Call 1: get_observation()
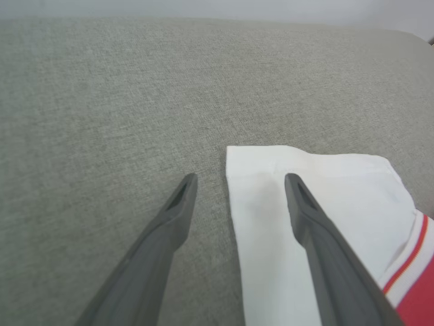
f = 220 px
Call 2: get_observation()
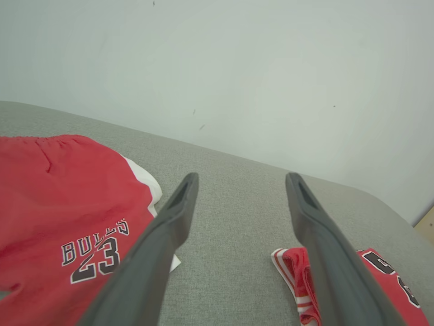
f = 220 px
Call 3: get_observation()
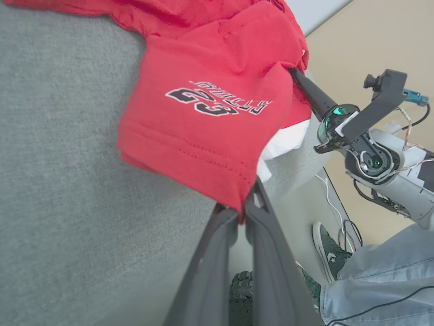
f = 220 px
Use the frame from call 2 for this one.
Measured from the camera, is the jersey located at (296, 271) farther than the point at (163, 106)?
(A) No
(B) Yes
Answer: A
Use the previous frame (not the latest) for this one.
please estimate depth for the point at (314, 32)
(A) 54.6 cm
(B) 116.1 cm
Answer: A
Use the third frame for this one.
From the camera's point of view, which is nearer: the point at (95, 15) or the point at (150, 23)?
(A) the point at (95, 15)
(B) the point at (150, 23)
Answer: A
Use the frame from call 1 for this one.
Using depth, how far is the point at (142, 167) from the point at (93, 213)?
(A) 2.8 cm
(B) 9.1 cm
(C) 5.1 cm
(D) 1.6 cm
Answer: A
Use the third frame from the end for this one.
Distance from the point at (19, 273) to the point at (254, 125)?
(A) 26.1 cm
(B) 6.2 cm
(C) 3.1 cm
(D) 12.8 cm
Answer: D
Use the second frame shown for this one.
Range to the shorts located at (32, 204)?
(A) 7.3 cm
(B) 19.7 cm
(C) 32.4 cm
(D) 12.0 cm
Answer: B
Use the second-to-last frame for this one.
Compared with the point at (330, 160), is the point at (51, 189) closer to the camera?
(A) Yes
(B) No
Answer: A
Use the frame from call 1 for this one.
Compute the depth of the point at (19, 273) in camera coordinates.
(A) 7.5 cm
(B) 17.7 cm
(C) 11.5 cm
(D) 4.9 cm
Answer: A
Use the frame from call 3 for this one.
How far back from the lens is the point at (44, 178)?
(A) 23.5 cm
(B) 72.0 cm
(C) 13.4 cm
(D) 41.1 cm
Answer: C
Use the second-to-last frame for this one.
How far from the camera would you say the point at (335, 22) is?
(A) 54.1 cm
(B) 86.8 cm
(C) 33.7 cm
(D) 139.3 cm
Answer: A
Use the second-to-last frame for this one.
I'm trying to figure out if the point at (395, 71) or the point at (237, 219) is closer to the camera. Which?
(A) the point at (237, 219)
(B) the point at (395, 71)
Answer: A
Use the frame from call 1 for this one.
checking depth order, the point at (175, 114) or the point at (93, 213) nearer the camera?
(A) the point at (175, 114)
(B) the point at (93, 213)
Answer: B
